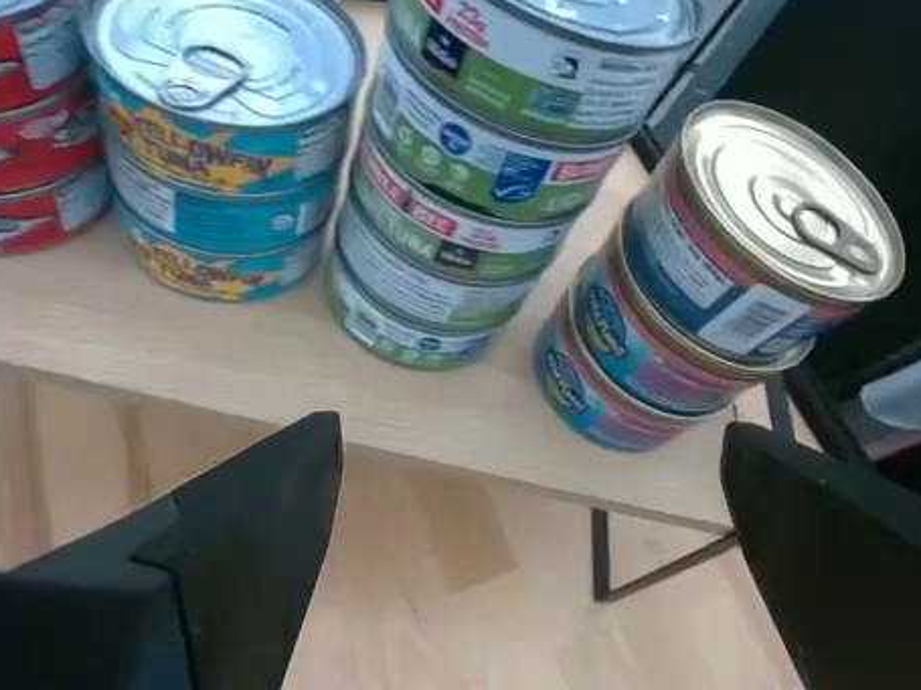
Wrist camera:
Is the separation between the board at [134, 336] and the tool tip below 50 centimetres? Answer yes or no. Yes
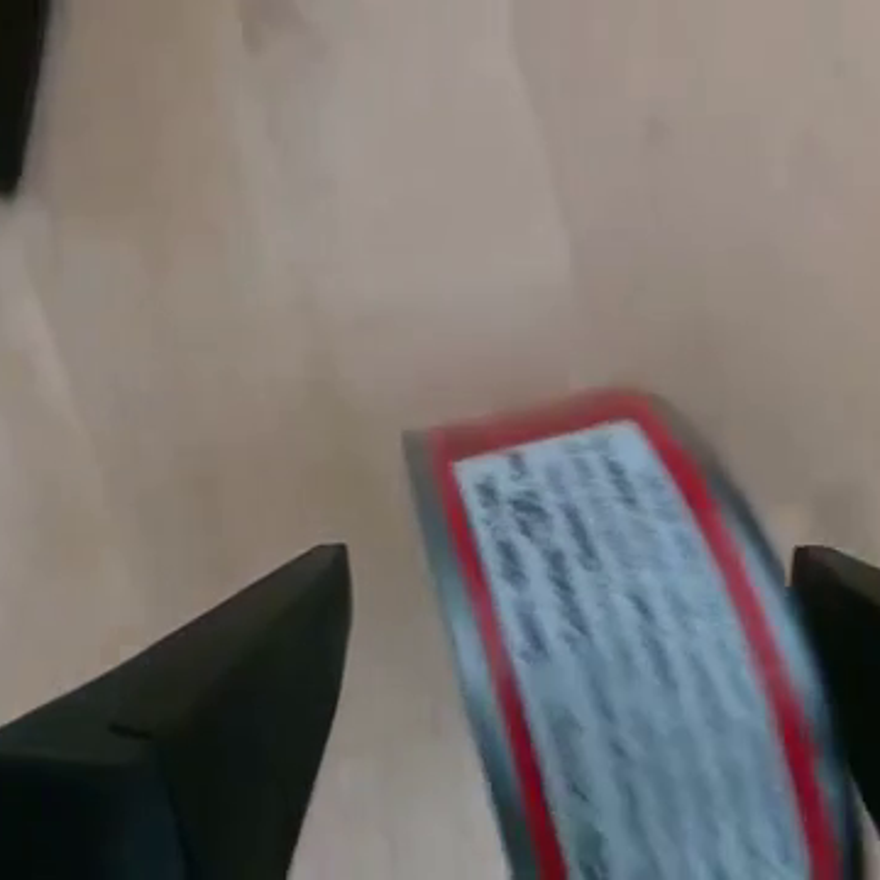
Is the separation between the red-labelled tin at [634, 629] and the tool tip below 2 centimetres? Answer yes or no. No
